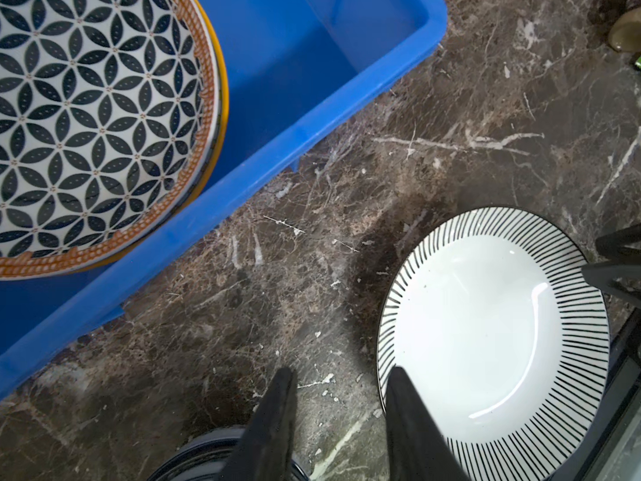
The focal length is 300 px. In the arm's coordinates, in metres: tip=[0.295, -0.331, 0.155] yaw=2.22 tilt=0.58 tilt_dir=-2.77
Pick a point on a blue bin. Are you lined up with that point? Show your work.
Blue bin: pixel (309, 67)
Where the gripper would land: (304, 303)
Offset right in the picture ≈ 0.002 m
Offset up in the picture ≈ 0.177 m
Picture right, in the arm's axes = (cos(yaw), sin(yaw)) = (cos(2.22), sin(2.22)) = (-0.605, 0.797)
Picture up, in the arm's axes = (-sin(yaw), cos(yaw)) = (-0.797, -0.605)
Move = offset right * picture right + offset up * picture up = 0.002 * (-0.605, 0.797) + 0.177 * (-0.797, -0.605) = (-0.142, -0.105) m
Target = tip + move = (0.295, -0.331) + (-0.142, -0.105) = (0.153, -0.436) m
Distance to move = sqrt((-0.142)^2 + (-0.105)^2) = 0.177 m
Lined up (within 0.02 m)? 0.177 >= 0.02, so no
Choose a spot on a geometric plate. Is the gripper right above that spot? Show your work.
Geometric plate: pixel (49, 104)
Where the gripper would land: (304, 303)
Offset right in the picture ≈ -0.165 m
Offset up in the picture ≈ 0.127 m
Picture right, in the arm's axes = (cos(yaw), sin(yaw)) = (cos(2.22), sin(2.22)) = (-0.605, 0.797)
Picture up, in the arm's axes = (-sin(yaw), cos(yaw)) = (-0.797, -0.605)
Move = offset right * picture right + offset up * picture up = -0.165 * (-0.605, 0.797) + 0.127 * (-0.797, -0.605) = (-0.001, -0.208) m
Target = tip + move = (0.295, -0.331) + (-0.001, -0.208) = (0.294, -0.539) m
Distance to move = sqrt((-0.001)^2 + (-0.208)^2) = 0.208 m
Lined up (within 0.02 m)? 0.208 >= 0.02, so no
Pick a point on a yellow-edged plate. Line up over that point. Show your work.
Yellow-edged plate: pixel (223, 89)
Where the gripper would land: (304, 303)
Offset right in the picture ≈ -0.056 m
Offset up in the picture ≈ 0.134 m
Picture right, in the arm's axes = (cos(yaw), sin(yaw)) = (cos(2.22), sin(2.22)) = (-0.605, 0.797)
Picture up, in the arm's axes = (-sin(yaw), cos(yaw)) = (-0.797, -0.605)
Move = offset right * picture right + offset up * picture up = -0.056 * (-0.605, 0.797) + 0.134 * (-0.797, -0.605) = (-0.073, -0.126) m
Target = tip + move = (0.295, -0.331) + (-0.073, -0.126) = (0.222, -0.457) m
Distance to move = sqrt((-0.073)^2 + (-0.126)^2) = 0.146 m
Already lined up (within 0.02 m)? 0.146 >= 0.02, so no
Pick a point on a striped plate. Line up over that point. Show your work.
Striped plate: pixel (493, 341)
Where the gripper would land: (304, 303)
Offset right in the picture ≈ 0.162 m
Offset up in the picture ≈ -0.034 m
Picture right, in the arm's axes = (cos(yaw), sin(yaw)) = (cos(2.22), sin(2.22)) = (-0.605, 0.797)
Picture up, in the arm's axes = (-sin(yaw), cos(yaw)) = (-0.797, -0.605)
Move = offset right * picture right + offset up * picture up = 0.162 * (-0.605, 0.797) + (-0.034) * (-0.797, -0.605) = (-0.071, 0.150) m
Target = tip + move = (0.295, -0.331) + (-0.071, 0.150) = (0.224, -0.181) m
Distance to move = sqrt((-0.071)^2 + 0.150^2) = 0.166 m
Already lined up (within 0.02 m)? 0.166 >= 0.02, so no
